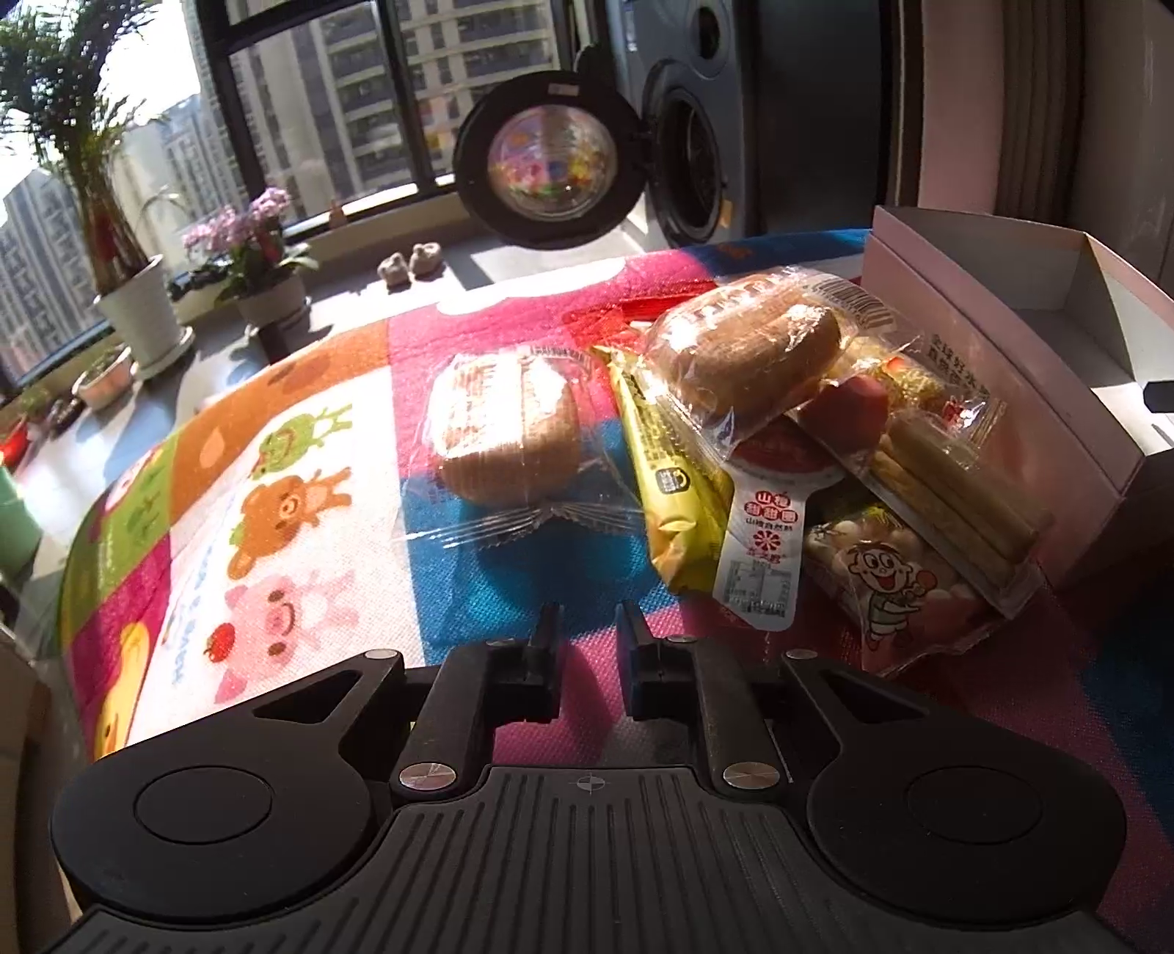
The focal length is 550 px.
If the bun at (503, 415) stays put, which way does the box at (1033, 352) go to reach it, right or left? left
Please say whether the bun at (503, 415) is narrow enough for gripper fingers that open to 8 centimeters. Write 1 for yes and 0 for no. 1
